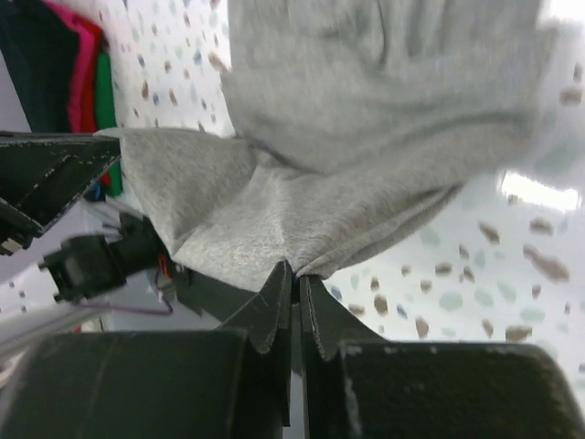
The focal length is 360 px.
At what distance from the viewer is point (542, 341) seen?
25.1 cm

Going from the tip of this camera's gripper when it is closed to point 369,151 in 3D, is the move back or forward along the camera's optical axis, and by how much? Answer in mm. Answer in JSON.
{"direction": "forward", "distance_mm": 125}

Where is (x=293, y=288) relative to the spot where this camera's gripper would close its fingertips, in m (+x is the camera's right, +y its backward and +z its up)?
(0.000, 0.035, -0.002)

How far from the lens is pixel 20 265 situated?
0.695 m

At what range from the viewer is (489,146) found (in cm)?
21.2

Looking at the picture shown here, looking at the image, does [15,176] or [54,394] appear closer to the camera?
[54,394]

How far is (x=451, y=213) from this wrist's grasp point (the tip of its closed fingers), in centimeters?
16.4

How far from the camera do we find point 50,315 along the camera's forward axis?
0.709 metres

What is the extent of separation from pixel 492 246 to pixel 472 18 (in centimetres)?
14.9

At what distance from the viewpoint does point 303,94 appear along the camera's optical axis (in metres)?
0.301

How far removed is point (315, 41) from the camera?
0.942 ft

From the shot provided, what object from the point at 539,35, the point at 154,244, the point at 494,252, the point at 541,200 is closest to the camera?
the point at 539,35

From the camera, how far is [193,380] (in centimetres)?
3.1

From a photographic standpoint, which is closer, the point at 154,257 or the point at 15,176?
the point at 15,176

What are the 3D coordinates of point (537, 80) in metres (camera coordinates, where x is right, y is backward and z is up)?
(0.139, -0.207, 0.084)

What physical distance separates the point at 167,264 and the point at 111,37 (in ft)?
1.089

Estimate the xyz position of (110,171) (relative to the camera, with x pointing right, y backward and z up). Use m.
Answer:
(-0.304, -0.573, 0.086)

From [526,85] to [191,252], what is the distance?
0.223 metres

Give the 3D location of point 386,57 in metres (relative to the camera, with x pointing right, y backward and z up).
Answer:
(0.061, -0.253, 0.119)

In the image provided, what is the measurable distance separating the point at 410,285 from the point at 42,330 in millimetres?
731

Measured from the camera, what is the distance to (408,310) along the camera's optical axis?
0.316m

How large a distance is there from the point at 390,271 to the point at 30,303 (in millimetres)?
436

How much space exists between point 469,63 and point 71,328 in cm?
84.1

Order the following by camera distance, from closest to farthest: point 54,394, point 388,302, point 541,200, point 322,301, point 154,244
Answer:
1. point 54,394
2. point 322,301
3. point 541,200
4. point 388,302
5. point 154,244

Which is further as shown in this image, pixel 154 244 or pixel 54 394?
pixel 154 244

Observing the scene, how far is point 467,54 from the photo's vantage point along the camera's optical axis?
8.71 inches

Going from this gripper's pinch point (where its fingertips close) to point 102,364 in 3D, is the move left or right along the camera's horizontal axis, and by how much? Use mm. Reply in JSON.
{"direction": "left", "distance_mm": 16}
